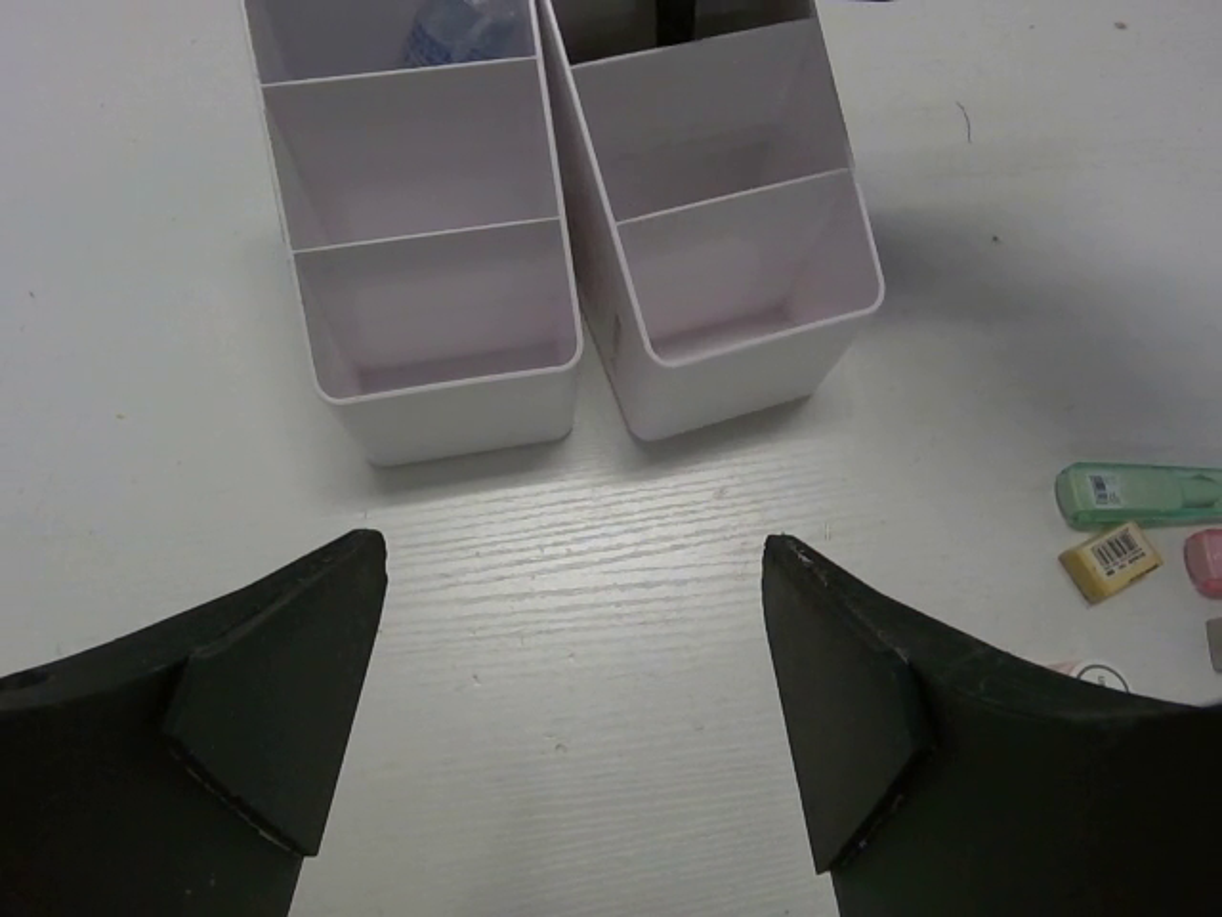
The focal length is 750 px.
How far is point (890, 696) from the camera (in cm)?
8.2
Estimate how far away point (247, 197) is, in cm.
36.6
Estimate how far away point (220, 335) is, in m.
0.341
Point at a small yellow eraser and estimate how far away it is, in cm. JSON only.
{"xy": [1112, 560], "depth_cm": 31.3}
